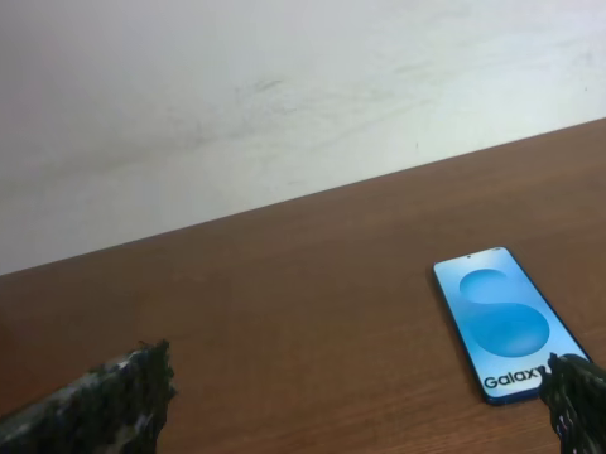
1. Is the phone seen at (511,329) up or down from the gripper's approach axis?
Down.
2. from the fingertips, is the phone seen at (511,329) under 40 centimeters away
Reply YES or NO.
YES.
